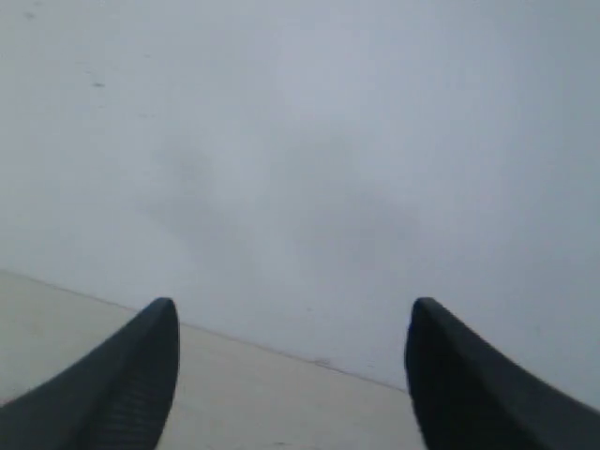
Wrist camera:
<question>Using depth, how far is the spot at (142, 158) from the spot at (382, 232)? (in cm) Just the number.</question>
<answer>31.2</answer>
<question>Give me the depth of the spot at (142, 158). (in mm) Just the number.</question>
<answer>571</answer>
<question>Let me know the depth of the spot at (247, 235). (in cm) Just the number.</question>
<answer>52.6</answer>
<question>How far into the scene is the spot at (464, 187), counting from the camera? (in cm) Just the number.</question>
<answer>39.2</answer>
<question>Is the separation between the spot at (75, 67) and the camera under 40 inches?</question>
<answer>Yes.</answer>
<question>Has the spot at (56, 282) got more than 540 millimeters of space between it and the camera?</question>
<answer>Yes.</answer>
